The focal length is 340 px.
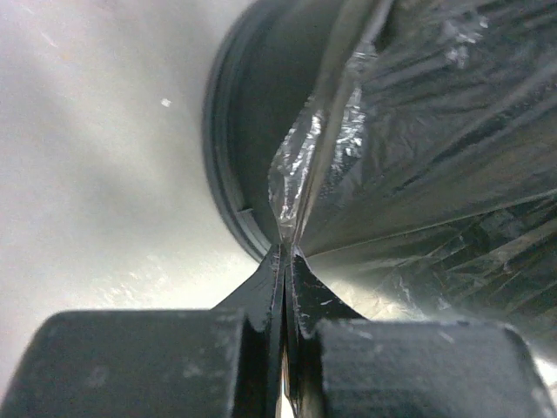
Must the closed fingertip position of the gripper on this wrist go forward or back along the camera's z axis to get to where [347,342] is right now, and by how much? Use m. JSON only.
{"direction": "back", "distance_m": 0.117}

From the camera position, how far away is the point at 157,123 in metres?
0.19

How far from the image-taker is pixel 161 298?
207 mm

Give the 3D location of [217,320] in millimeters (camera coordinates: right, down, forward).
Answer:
(-7, 11, 34)

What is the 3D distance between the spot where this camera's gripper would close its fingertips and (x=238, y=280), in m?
0.10

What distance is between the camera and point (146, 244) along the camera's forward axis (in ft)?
0.65

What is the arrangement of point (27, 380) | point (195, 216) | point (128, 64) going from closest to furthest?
point (27, 380) < point (128, 64) < point (195, 216)

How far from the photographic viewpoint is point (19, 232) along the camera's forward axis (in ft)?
0.53

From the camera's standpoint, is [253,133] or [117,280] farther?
[253,133]

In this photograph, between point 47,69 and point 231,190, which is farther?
point 231,190

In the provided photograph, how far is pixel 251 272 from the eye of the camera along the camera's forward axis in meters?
0.24

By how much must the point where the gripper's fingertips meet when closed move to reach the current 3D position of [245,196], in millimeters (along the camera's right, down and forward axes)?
(-26, -28, 84)

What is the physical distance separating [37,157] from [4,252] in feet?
0.16

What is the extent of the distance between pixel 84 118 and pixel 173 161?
0.05 metres

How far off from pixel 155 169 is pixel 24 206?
0.07 m

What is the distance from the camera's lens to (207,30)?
8.10 inches

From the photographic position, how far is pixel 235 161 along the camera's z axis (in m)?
0.23

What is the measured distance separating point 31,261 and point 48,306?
0.082 ft

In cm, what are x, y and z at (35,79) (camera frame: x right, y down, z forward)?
(-11.7, -6.1, 15.9)

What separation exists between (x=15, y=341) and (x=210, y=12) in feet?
0.68

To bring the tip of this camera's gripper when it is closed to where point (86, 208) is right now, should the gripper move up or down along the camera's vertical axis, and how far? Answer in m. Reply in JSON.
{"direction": "up", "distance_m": 0.020}

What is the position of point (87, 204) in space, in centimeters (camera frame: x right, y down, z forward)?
(-10.3, -0.3, 17.8)

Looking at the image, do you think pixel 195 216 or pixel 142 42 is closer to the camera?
pixel 142 42

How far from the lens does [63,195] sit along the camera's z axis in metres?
0.17

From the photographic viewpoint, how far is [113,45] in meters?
0.18

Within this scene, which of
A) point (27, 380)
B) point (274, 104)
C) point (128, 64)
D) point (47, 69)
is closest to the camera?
point (27, 380)

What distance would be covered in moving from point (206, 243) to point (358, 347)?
19.8 cm
